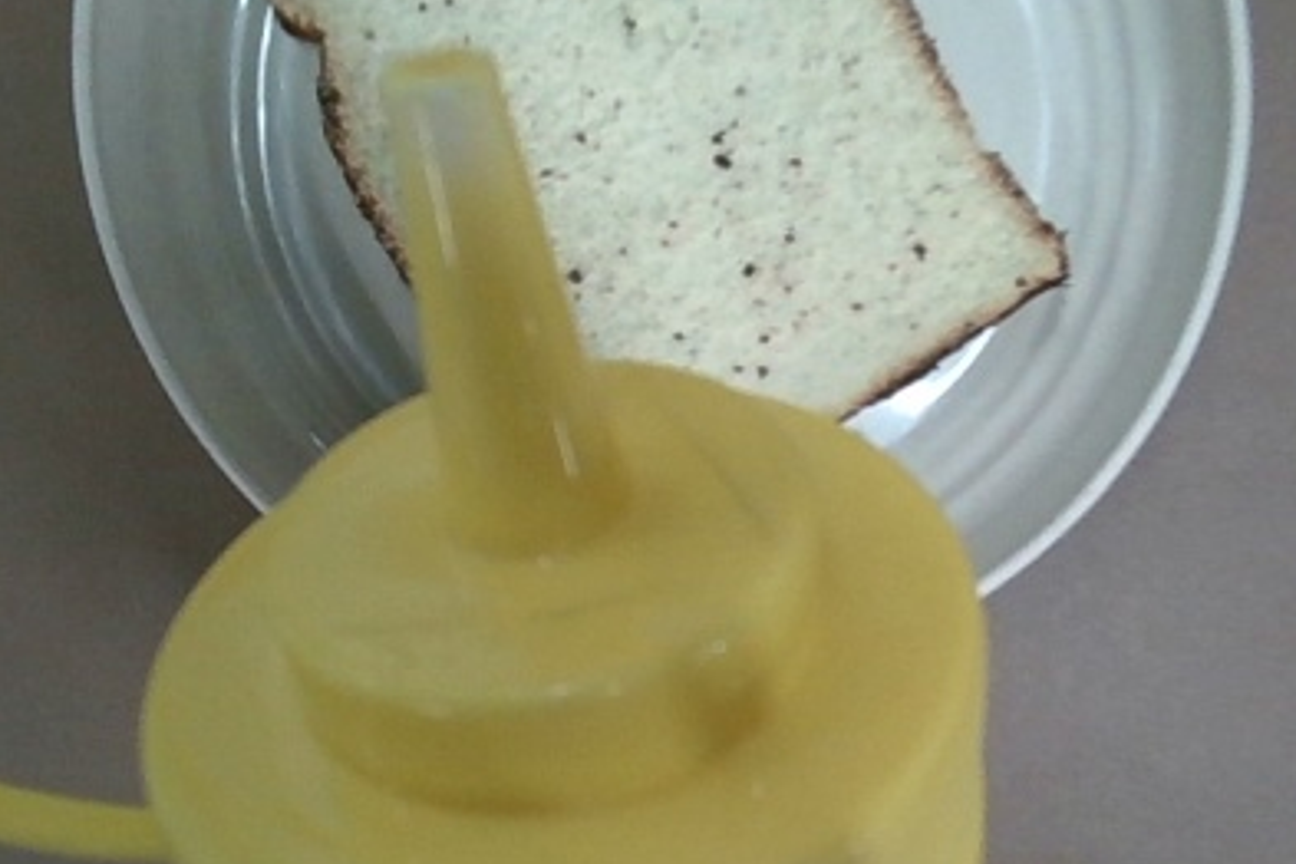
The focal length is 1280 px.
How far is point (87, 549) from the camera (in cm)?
24.6
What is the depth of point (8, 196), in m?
0.232
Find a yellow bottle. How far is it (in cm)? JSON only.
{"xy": [562, 737], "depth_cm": 7.8}
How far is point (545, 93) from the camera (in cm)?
22.0
